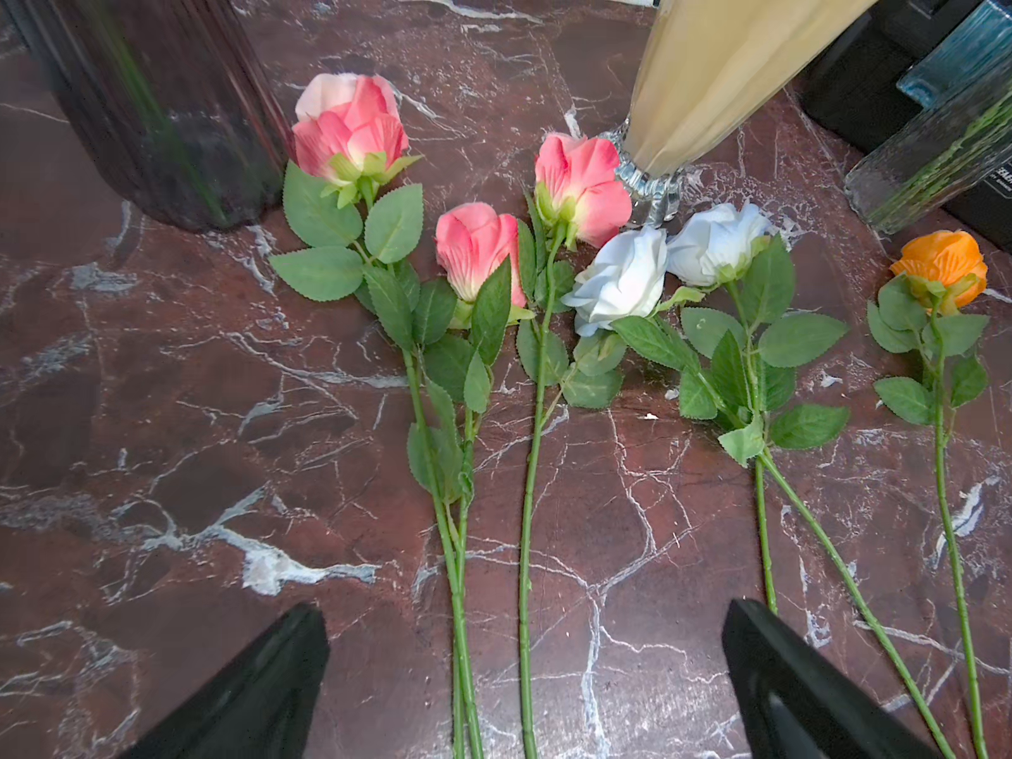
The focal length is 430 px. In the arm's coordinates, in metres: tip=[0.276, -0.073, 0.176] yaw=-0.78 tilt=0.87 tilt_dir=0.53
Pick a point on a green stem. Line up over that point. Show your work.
Green stem: pixel (768, 462)
Going straight down, the gripper lands at: (445, 578)
Gap right in the picture ≈ 0.229 m
Gap up in the picture ≈ 0.067 m
Picture right, in the arm's axes = (cos(yaw), sin(yaw)) = (cos(-0.78), sin(-0.78)) = (0.711, -0.703)
Picture up, in the arm's axes = (-sin(yaw), cos(yaw)) = (0.703, 0.711)
Move = gap right · picture right + gap up · picture up = 0.229 · (0.711, -0.703) + 0.067 · (0.703, 0.711) = (0.210, -0.113) m
New position = tip + move = (0.276, -0.073) + (0.210, -0.113) = (0.486, -0.186) m
Length of the move = √(0.210² + (-0.113)²) = 0.238 m
Lined up already (within 0.02 m)? 0.238 ≥ 0.02, so no
